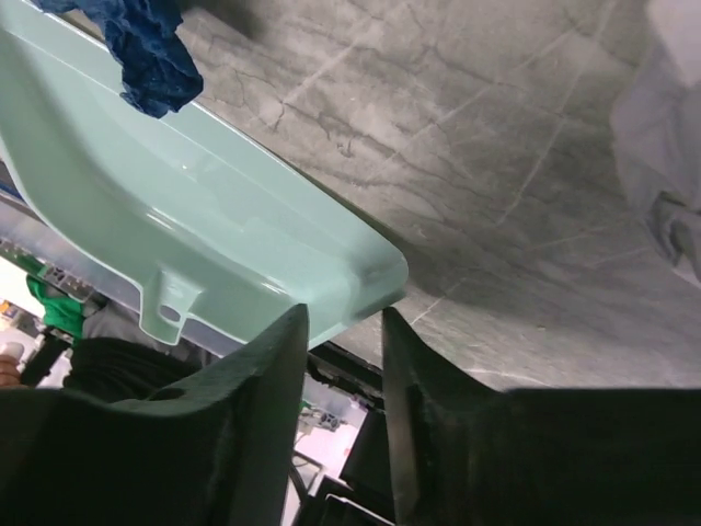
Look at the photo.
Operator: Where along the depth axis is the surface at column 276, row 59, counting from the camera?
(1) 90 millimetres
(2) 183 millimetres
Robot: (1)
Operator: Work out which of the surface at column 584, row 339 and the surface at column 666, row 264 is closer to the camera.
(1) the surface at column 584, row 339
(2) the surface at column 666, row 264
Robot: (2)
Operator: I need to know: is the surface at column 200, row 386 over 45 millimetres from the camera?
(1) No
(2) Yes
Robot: (2)
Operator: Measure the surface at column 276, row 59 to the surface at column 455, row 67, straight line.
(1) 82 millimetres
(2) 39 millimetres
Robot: (2)
